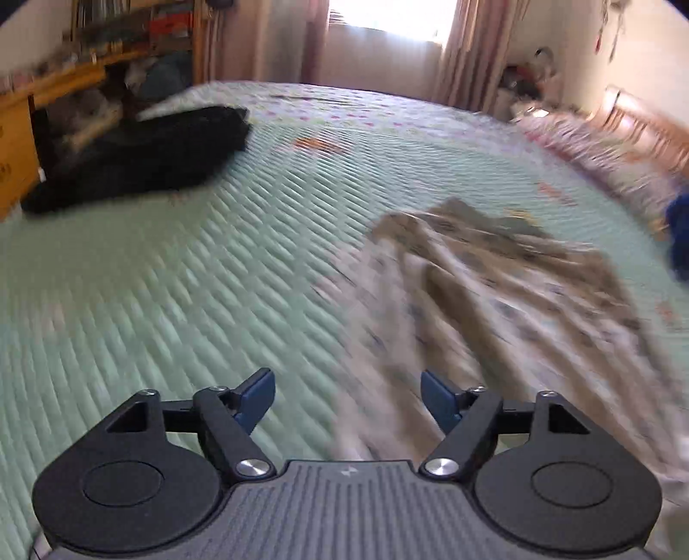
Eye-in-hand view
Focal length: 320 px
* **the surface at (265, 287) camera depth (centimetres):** 28.2
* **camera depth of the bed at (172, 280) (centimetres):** 27.0
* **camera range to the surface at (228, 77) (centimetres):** 162.6
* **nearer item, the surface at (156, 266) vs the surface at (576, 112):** surface at (156, 266)
